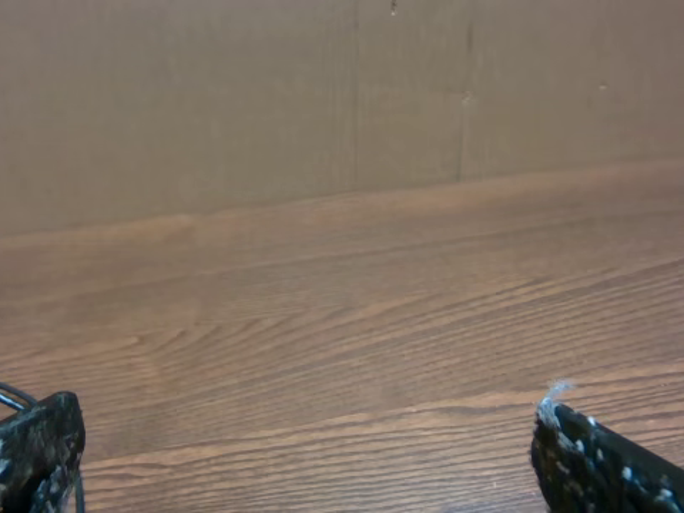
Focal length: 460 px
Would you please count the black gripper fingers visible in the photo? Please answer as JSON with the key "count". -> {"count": 2}
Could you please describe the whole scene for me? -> The view shows a brown wood-grain surface with a plain brown, cardboard-like panel behind it. Worn black gripper fingers with pale flecks reach in from the bottom corners, and a thin dark cable is visible at the lower left. There is nothing resting on the open area of the surface between them.
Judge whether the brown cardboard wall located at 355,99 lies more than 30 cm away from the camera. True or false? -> True.
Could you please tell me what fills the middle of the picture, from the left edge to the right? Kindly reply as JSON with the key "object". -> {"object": "brown wood-grain surface"}
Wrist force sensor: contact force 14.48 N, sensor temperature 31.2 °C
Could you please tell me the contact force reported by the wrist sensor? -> 14.48 N
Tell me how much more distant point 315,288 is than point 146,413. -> Approximately 12.8 cm.
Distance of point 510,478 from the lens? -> Approximately 26.6 cm.
